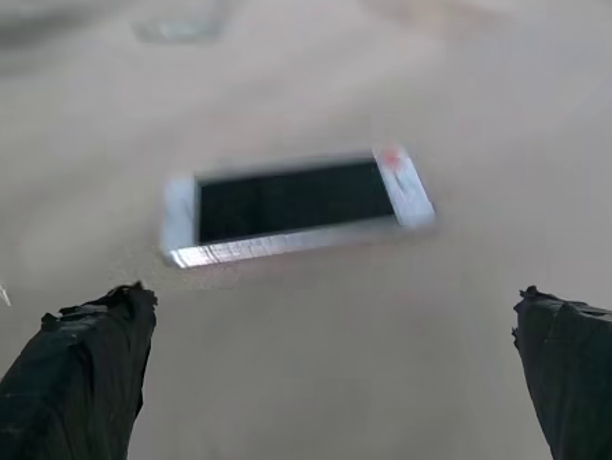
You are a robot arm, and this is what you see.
[request] How far off is point (x=347, y=249) from whoever took this picture? Reply in plain English.
[reply] I'd say 229 mm.
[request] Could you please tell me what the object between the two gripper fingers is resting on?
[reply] A plain, pale greyish surface
[request] Looking at this photo, what's the depth of point (x=40, y=225)? Reply in plain English.
[reply] Its depth is about 256 mm.
[request] Who's farther from the camera here, the phone at (x=297, y=206) or point (x=504, y=13)? Reply in plain English.
[reply] That's point (x=504, y=13).
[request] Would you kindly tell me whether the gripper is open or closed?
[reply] It is open
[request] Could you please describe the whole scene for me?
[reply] A white phone with a dark screen lies on a plain greyish surface, and the picture is rather blurry. Two dark, ragged-edged gripper fingers show at the lower left and lower right. Near the top edge there are some indistinct, blurred shapes, including a pale, glassy-looking one.
[request] How far away from the viewer does point (x=80, y=409) sit? Reply in plain English.
[reply] Looks like 65 mm.
